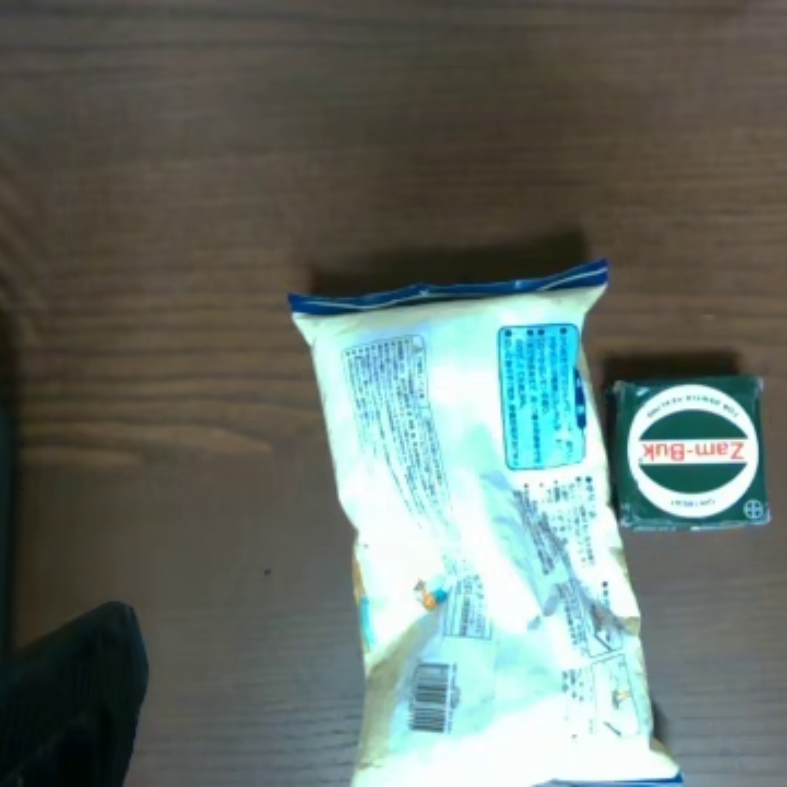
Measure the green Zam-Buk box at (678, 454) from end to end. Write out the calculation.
True size ≈ 6.3 cm
Edges: (613, 458), (763, 450)
Apparent size = √((763 - 613)² + (458 - 450)²) = 150 px
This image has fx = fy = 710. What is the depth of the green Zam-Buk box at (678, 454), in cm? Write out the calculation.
Depth = focal length · true size / apparent size = 710 · 6.3 / 150 = 29.8 cm
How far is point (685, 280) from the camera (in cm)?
33.0
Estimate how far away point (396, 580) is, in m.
0.286
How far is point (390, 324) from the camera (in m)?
0.288
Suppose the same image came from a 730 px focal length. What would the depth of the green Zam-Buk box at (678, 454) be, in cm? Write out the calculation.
Depth = focal length · true size / apparent size = 730 · 6.3 / 150 = 30.7 cm
